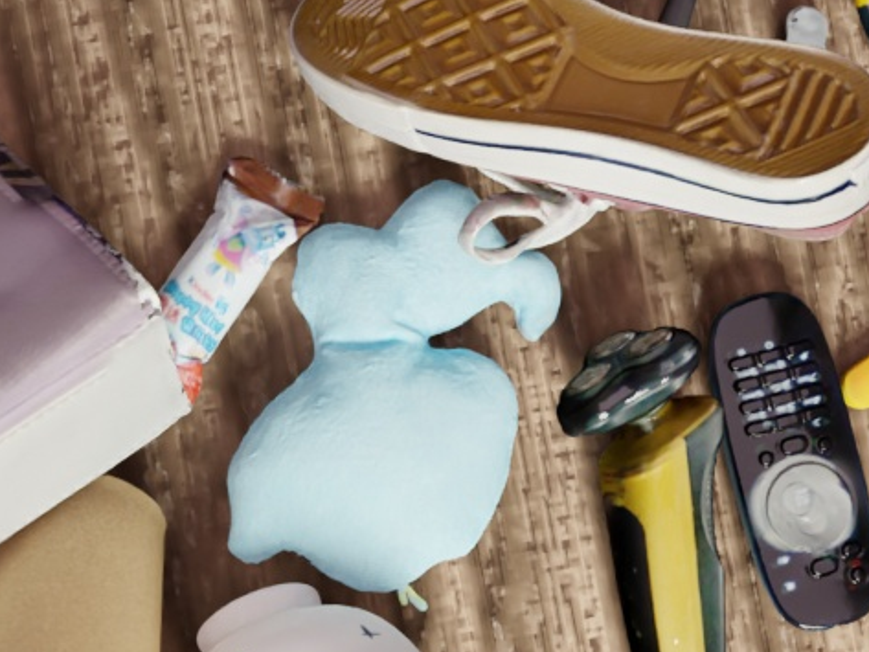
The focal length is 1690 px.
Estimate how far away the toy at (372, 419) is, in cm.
65.8
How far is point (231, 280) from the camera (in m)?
0.654
